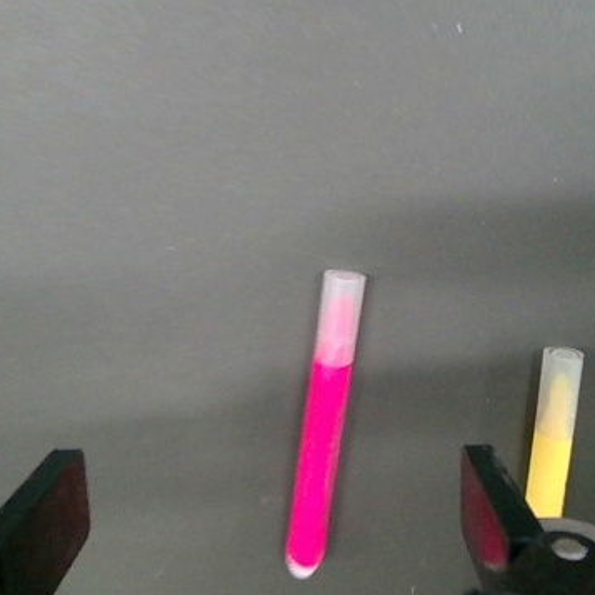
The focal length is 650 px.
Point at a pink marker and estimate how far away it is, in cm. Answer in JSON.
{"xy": [327, 449], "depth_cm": 26.5}
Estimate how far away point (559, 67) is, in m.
0.240
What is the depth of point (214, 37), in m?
0.238
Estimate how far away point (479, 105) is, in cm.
24.3
